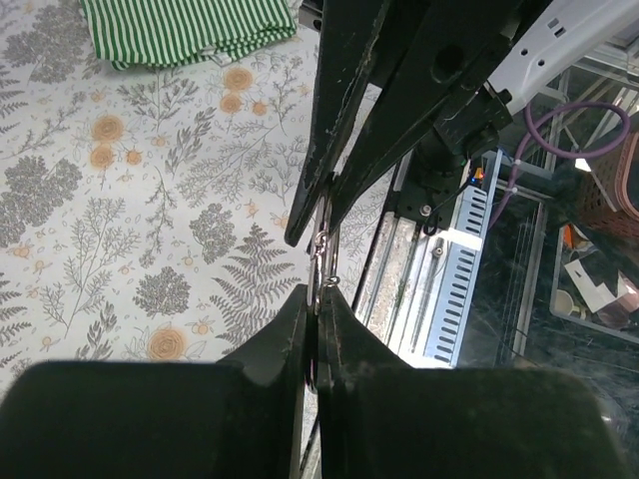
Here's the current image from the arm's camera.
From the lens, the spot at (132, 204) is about 47.0 cm away.
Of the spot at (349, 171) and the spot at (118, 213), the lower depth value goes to the spot at (349, 171).
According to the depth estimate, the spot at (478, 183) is 52.0 cm from the camera.
